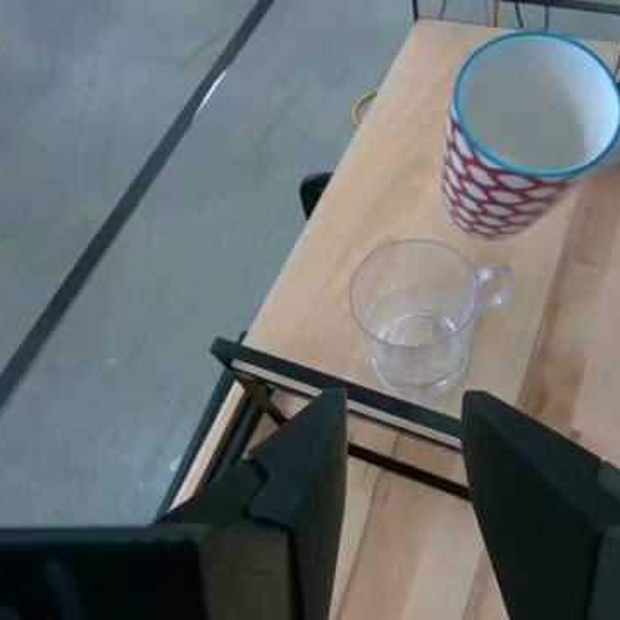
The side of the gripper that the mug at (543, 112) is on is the right.
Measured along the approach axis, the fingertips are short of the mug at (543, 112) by 235 mm.
